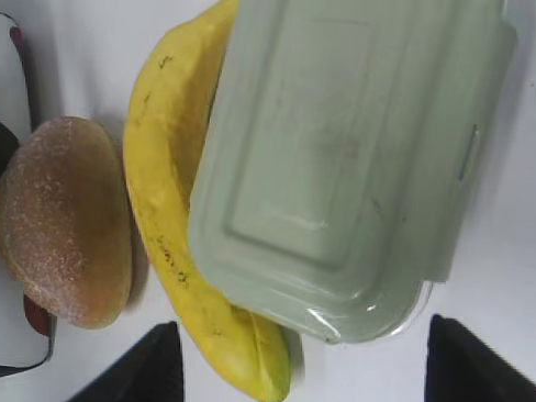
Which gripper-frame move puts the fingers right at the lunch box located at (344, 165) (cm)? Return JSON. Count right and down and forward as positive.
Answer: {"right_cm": 1.5, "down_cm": -2.3, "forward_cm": 7.3}
